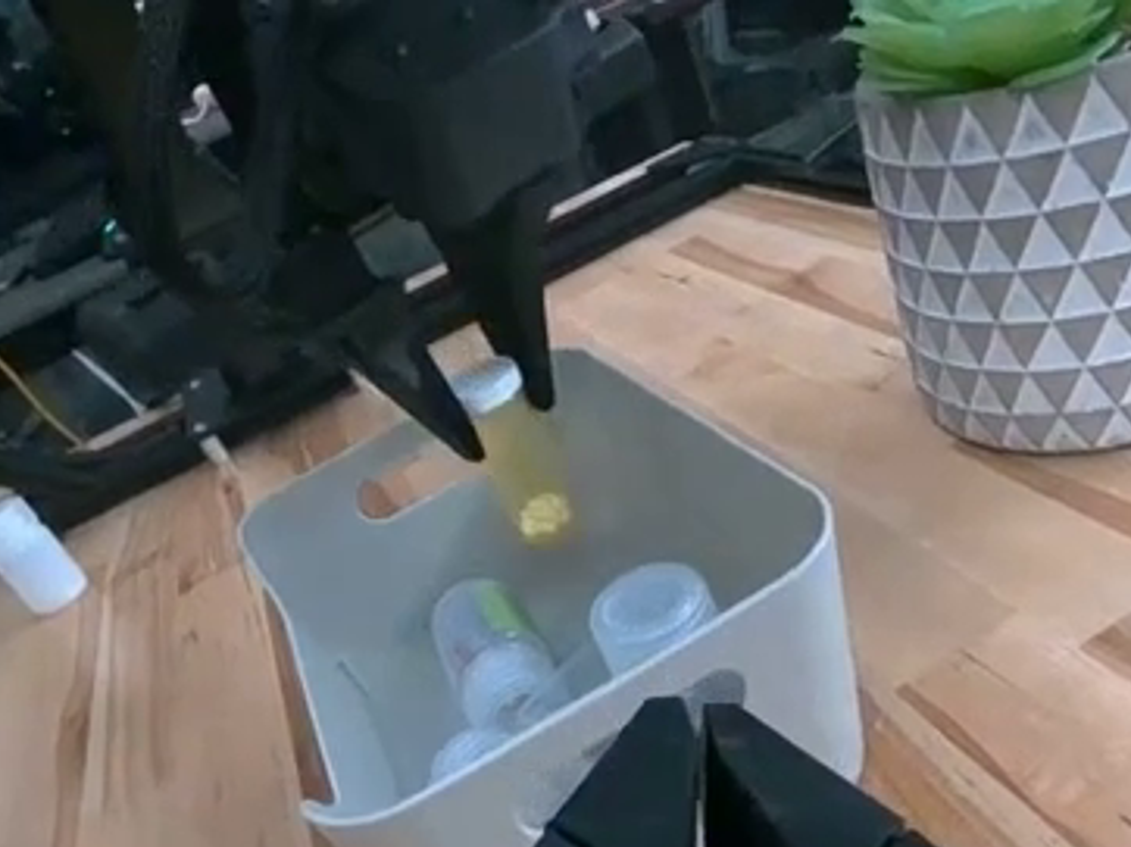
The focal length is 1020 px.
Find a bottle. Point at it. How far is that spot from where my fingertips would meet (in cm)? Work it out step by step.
Where the fingertips would meet: at (708, 738), depth ≈ 10.9 cm
Bottle: at (520, 439), depth ≈ 35.9 cm
Ahead = object depth - fingertip depth = 35.9 - 10.9 = 25.0 cm
Right of the fingertips ≈ -4.2 cm
Down from the fingertips ≈ -6.3 cm
Distance = sqrt(ahead^2 + right^2 + down^2) = sqrt(25.0^2 + (-4.2)^2 + (-6.3)^2) = 26.1 cm
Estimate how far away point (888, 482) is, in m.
0.392
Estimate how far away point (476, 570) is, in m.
0.406
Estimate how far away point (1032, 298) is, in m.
0.328
